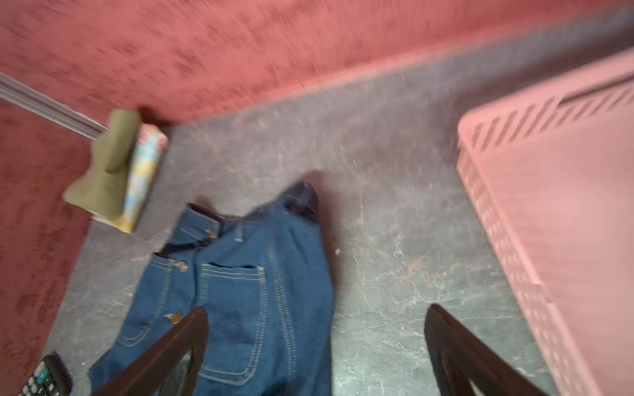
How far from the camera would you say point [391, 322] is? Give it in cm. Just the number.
26.3
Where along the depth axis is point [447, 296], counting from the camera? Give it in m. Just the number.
0.251
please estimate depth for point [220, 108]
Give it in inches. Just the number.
21.3
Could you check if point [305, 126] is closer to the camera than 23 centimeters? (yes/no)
No
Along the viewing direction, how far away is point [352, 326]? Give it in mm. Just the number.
278
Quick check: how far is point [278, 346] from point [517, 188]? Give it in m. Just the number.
0.328
